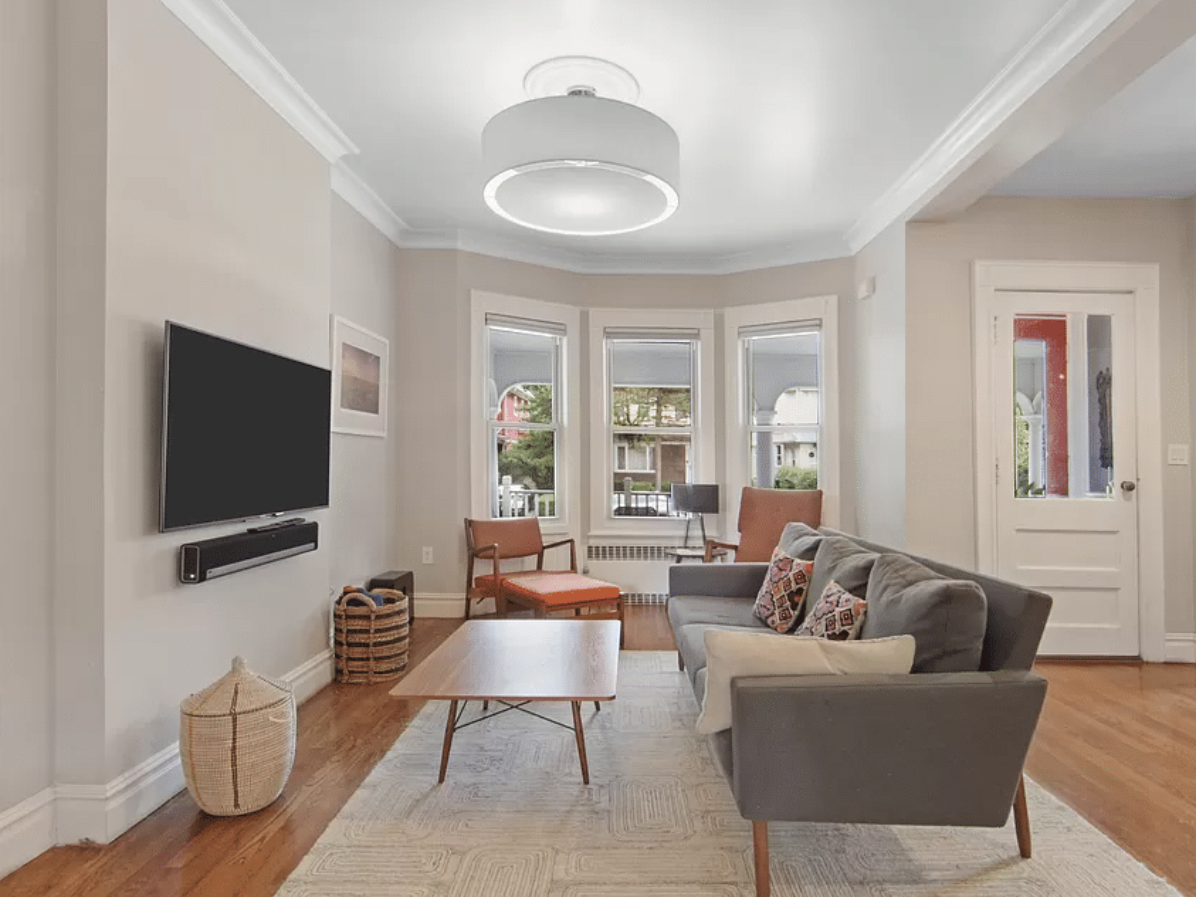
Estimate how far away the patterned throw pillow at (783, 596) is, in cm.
331.2
